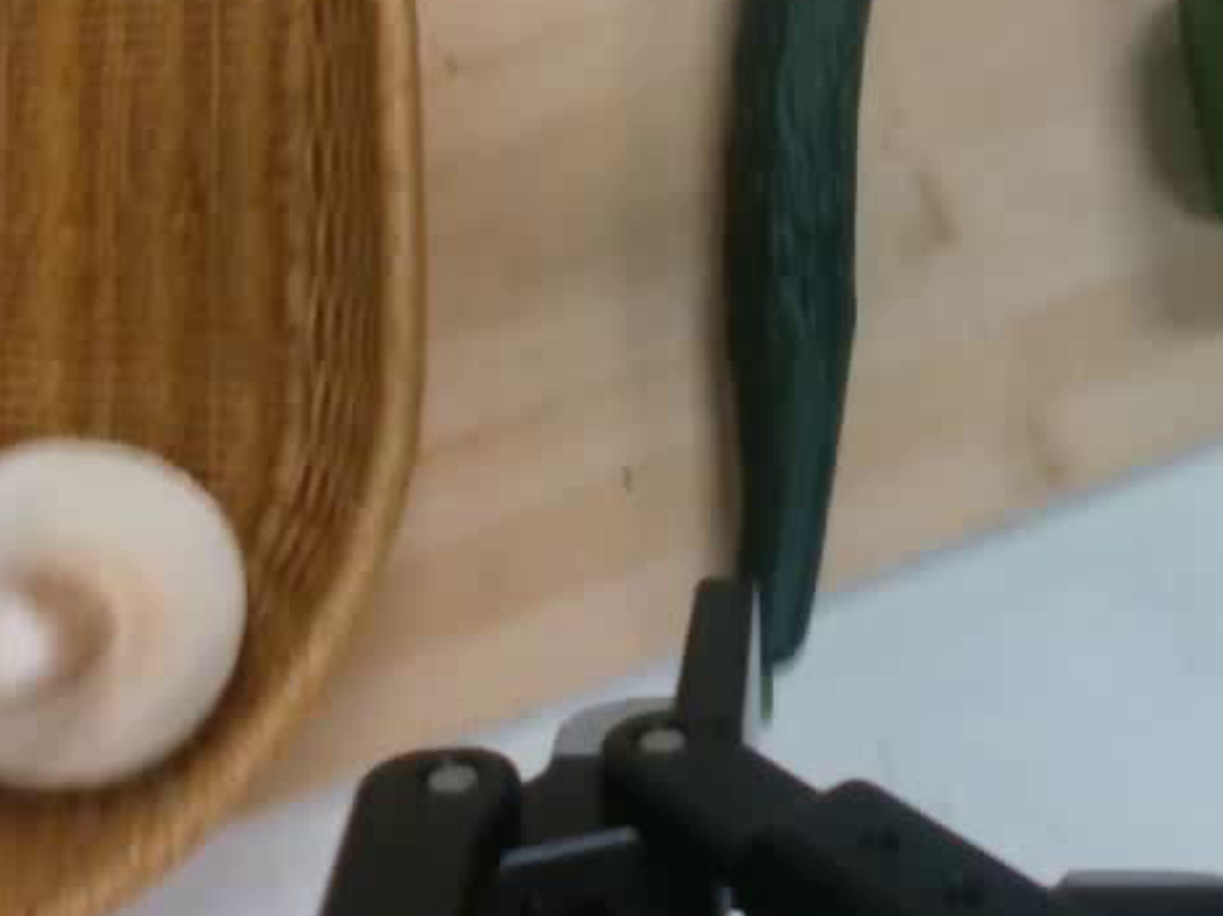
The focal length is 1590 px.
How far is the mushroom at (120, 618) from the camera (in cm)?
35.9
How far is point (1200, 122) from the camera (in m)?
0.405
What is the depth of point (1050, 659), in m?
0.403
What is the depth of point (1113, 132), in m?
0.425
